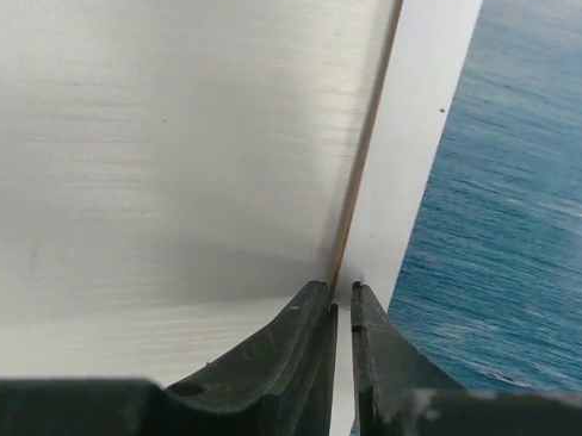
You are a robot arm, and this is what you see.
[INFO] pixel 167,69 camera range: 117 mm
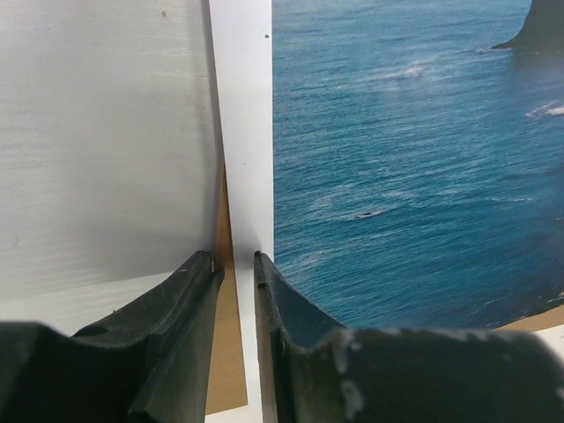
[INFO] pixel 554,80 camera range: 157 mm
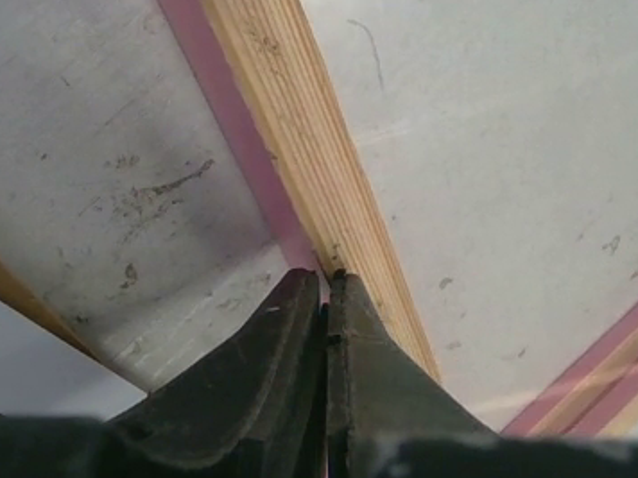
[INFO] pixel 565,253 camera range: 227 mm
